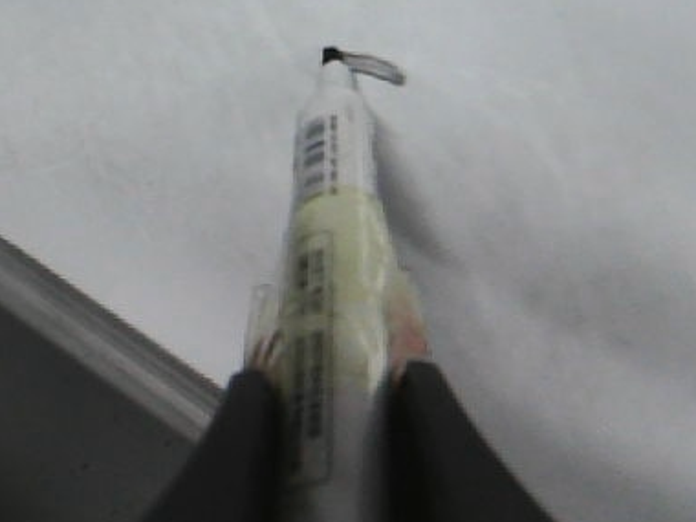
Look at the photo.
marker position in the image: [334, 184]
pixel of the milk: Milk not visible
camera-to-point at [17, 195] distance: 24.8 centimetres
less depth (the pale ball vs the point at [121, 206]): Not found
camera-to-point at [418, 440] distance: 9.4 centimetres
